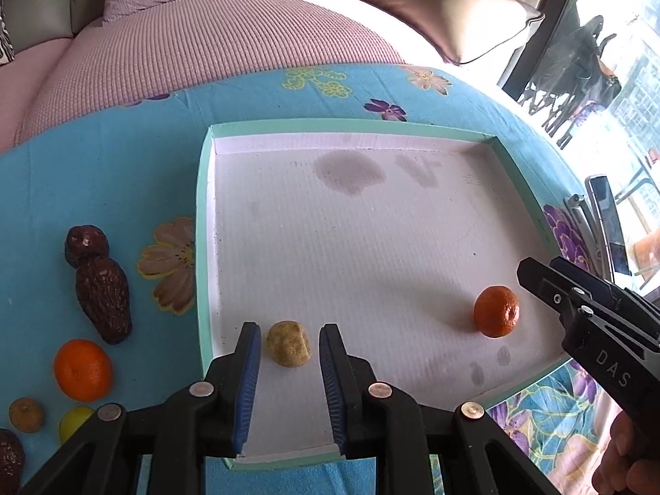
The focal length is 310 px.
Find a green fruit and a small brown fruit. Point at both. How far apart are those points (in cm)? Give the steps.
Green fruit: at (77, 416), depth ≈ 12.2 cm
Small brown fruit: at (288, 344), depth ≈ 15.6 cm
Difference in the image plane ≈ 12.5 cm
Depth difference = 15.6 − 12.2 = 3.4 cm
Straight-line distance = √(difference in the image plane² + depth difference²) = √(12.5² + 3.4²) = 13.0 cm
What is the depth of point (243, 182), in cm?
23.0
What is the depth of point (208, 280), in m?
0.180
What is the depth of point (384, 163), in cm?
25.3
